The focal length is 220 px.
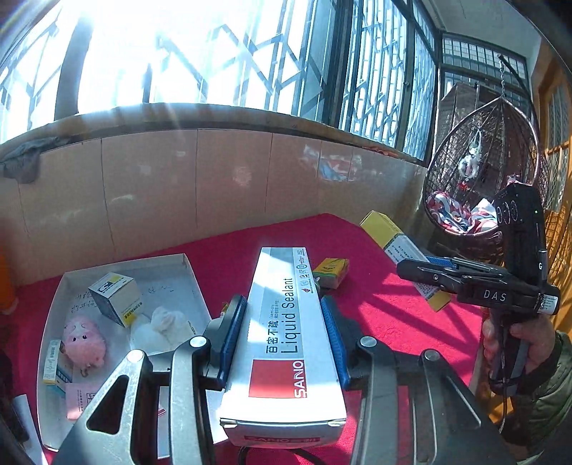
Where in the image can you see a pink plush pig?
(84,342)

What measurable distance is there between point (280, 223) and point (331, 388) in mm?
571

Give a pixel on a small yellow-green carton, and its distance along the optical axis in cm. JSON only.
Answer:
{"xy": [330, 271], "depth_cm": 38.3}

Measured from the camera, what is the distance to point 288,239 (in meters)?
0.544

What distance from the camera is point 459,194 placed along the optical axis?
1258 millimetres

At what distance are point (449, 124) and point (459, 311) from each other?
2093 mm

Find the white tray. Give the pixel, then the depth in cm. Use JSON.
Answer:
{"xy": [186, 264], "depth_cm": 35.8}

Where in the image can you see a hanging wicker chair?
[479,179]

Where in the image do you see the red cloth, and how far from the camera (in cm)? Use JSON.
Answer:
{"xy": [393, 321], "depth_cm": 32.9}

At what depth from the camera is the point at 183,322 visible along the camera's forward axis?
221mm

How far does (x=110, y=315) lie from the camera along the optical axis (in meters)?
0.221

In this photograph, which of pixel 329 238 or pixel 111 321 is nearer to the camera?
pixel 111 321

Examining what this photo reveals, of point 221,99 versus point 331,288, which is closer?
point 331,288

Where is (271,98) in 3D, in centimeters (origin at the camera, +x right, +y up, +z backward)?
(-4.1, 52.5, -68.3)

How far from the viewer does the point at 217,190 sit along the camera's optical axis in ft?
1.552

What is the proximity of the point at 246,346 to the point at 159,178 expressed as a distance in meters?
0.398

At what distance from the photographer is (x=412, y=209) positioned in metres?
1.716

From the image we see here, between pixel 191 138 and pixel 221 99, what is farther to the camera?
pixel 221 99

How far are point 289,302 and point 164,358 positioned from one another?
7.5 centimetres

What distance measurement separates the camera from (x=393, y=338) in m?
0.294

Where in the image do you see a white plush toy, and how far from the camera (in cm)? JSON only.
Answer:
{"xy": [161, 323], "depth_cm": 20.5}

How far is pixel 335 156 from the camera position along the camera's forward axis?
70.0 centimetres

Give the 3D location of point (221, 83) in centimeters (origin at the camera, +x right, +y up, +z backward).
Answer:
(-19.3, 49.8, -54.1)
